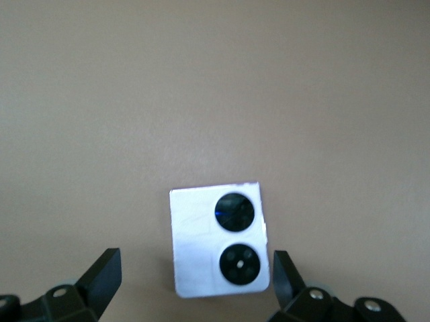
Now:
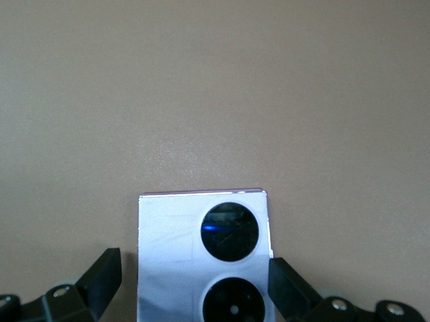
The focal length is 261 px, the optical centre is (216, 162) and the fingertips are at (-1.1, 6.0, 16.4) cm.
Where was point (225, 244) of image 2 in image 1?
[232, 221]
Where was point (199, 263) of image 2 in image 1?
[215, 234]
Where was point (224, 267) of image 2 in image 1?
[232, 235]
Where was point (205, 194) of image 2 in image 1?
[215, 188]
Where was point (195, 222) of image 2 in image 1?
[210, 207]
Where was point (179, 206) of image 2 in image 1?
[198, 197]
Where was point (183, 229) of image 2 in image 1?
[202, 212]
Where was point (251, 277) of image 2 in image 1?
[250, 242]
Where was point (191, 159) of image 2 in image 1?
[204, 162]
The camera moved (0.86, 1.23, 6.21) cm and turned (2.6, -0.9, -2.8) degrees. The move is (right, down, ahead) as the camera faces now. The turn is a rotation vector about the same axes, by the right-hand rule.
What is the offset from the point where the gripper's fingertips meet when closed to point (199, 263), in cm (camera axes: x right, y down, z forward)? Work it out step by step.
Same point in image 1: (215, 234)
Lens distortion: small
Without the rotation = (215, 234) rotated by (-2.6, 0.9, 2.8) degrees = (215, 247)
Shift in x = 215 − 199 = 16 px
Pixels from centre = 215 − 216 = -1 px
Depth = (focal length × move right − pixels from centre × move ahead) / shift = (261 × 0.86 − (-1) × 6.21) / 16 = (224.46 − (-6.21)) / 16 = 230.67 / 16 = 14.4 cm
Right of the camera = (x − centre x) × depth / focal length = (199 − 216) × 14.4 / 261 = -0.9 cm
Down from the camera = (y − centre y) × depth / focal length = (263 − 162) × 14.4 / 261 = 5.6 cm
Offset = (right, down, depth) − fingertips = (-0.9, 5.6, 14.4) − (-1.1, 6.0, 16.4) = (0.2, -0.4, -2.0) cm
Would closing now pinch that exact spot? yes
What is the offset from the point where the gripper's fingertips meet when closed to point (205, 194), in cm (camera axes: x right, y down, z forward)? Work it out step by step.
Same point in image 1: (215, 188)
Lens distortion: small
Without the rotation = (215, 188) rotated by (-2.6, 0.9, 2.8) degrees = (218, 200)
Shift in x = 218 − 205 = 13 px
Pixels from centre = 218 − 216 = 2 px
Depth = (focal length × move right − pixels from centre × move ahead) / shift = (261 × 0.86 − 2 × 6.21) / 13 = (224.46 − 12.42) / 13 = 212.04 / 13 = 16.3 cm
Right of the camera = (x − centre x) × depth / focal length = (205 − 216) × 16.3 / 261 = -0.7 cm
Down from the camera = (y − centre y) × depth / focal length = (194 − 162) × 16.3 / 261 = 2.0 cm
Offset = (right, down, depth) − fingertips = (-0.7, 2.0, 16.3) − (-1.1, 6.0, 16.4) = (0.4, -4.0, -0.1) cm
Would closing now pinch that exact spot? no
